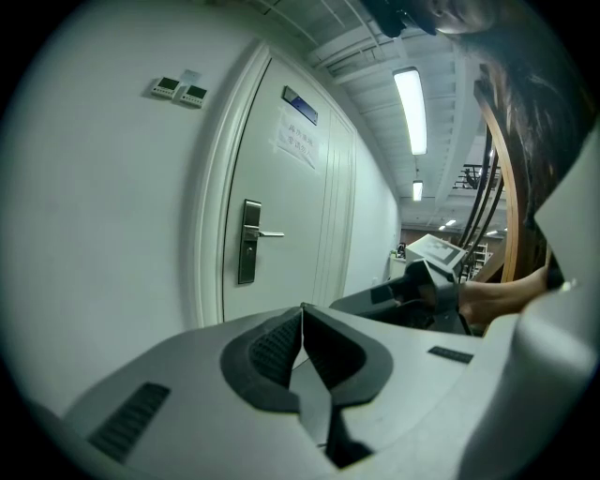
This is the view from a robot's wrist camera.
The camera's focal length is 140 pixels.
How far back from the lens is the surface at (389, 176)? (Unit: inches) Roughly 94.0 inches.
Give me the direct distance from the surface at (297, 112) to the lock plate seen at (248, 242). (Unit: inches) Roughly 29.3 inches.
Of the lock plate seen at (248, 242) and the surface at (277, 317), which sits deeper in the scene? The lock plate seen at (248, 242).
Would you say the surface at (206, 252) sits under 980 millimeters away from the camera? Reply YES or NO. YES.
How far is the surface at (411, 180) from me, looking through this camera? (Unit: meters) Roughly 2.562 meters.
